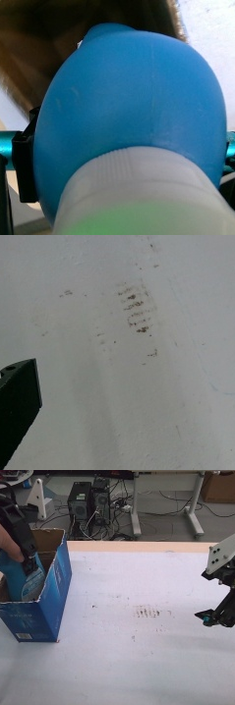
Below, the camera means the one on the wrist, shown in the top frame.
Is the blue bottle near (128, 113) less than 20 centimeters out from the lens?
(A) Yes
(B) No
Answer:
(A)
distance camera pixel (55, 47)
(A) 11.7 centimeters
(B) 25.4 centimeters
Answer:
(B)
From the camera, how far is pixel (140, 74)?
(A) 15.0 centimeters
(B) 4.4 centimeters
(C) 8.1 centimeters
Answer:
(C)
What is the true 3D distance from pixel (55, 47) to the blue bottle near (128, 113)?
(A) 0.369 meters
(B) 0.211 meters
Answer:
(B)
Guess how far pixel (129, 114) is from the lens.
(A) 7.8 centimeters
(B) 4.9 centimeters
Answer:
(A)
